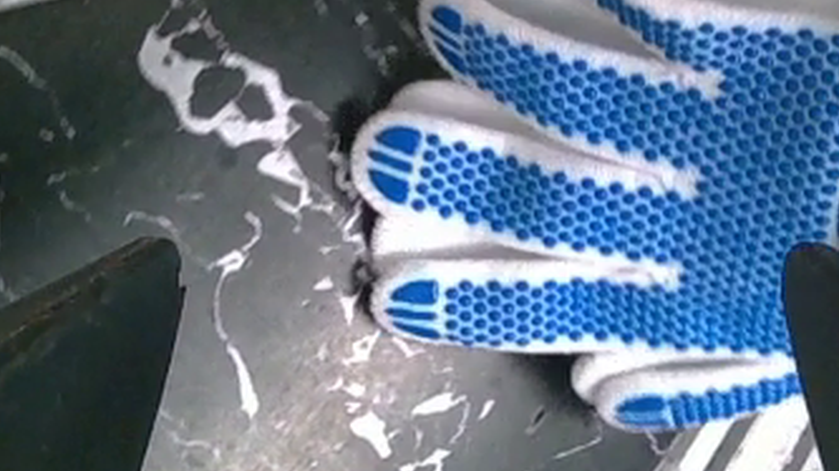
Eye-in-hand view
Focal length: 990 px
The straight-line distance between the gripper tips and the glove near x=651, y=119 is 89 mm.
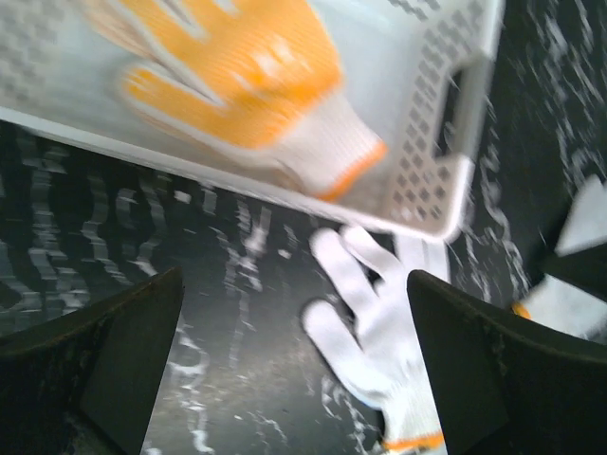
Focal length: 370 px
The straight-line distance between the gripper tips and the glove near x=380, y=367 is 213 mm.
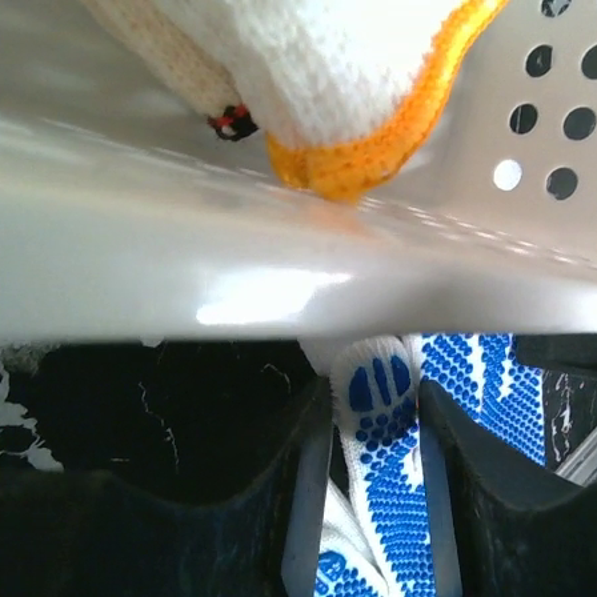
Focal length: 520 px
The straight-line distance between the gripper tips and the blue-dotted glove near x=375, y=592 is 79 mm.
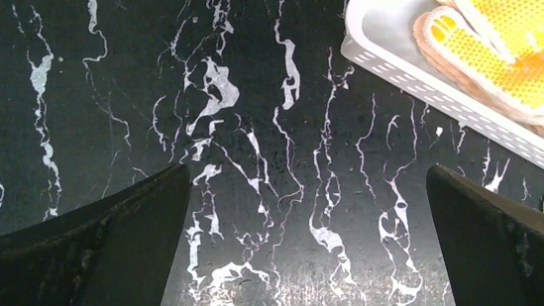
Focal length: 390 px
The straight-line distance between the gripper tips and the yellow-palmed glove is 225 mm.
